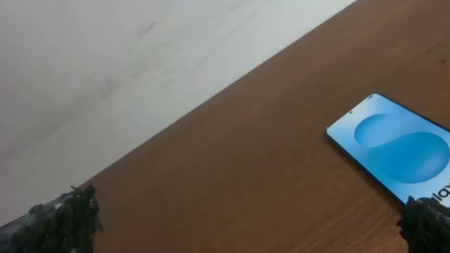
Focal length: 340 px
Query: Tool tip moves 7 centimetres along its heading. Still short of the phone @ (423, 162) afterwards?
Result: yes
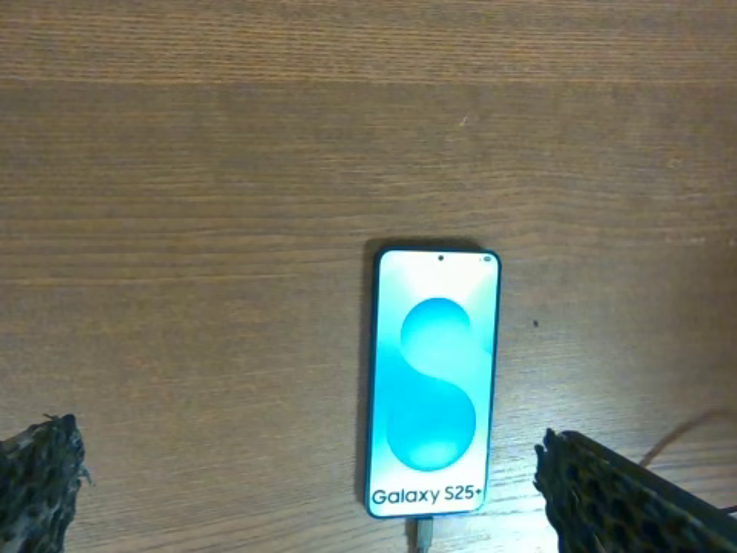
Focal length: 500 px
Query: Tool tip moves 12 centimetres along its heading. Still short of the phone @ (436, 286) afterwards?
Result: yes
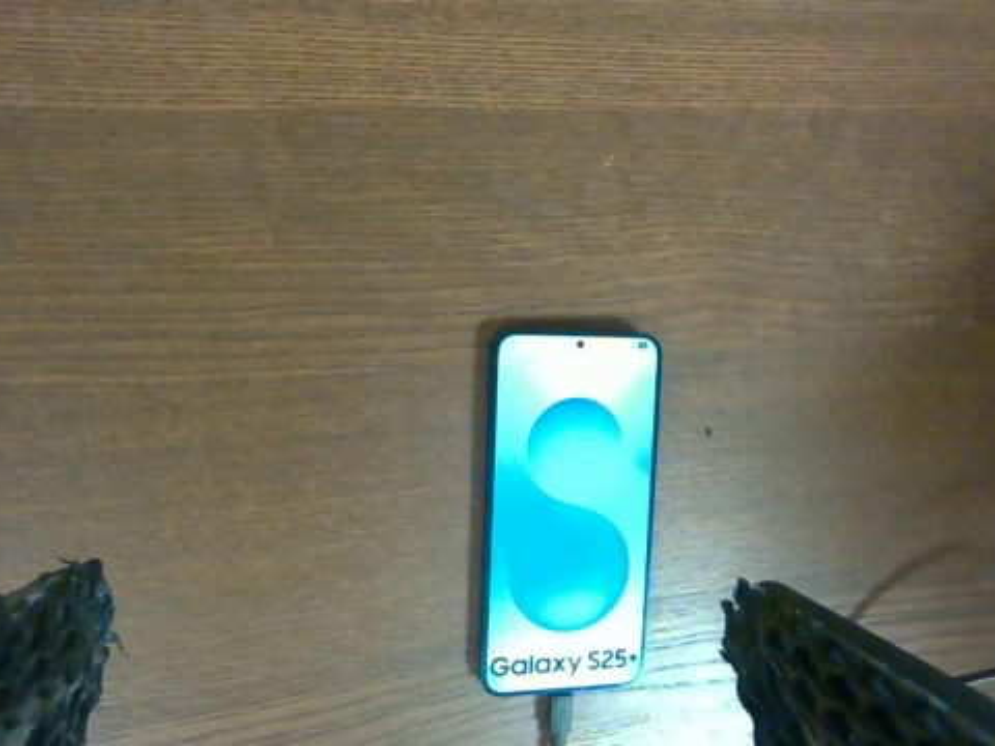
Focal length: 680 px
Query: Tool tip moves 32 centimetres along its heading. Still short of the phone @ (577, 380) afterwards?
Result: no
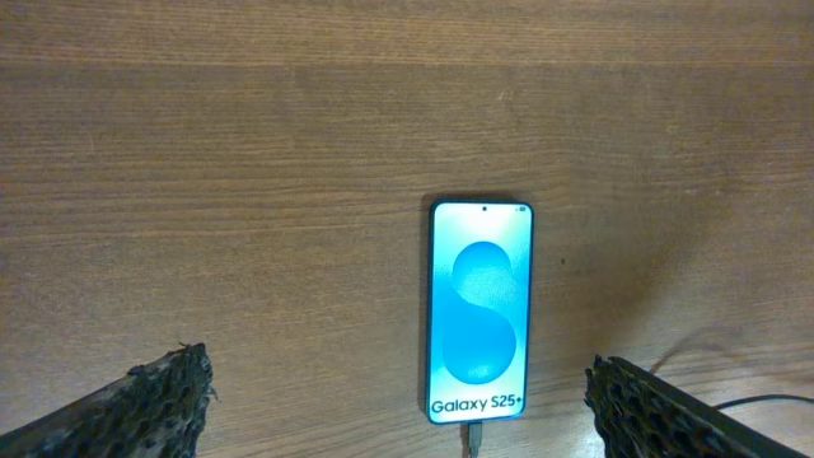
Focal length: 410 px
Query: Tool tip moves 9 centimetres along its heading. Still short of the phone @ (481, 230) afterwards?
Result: yes
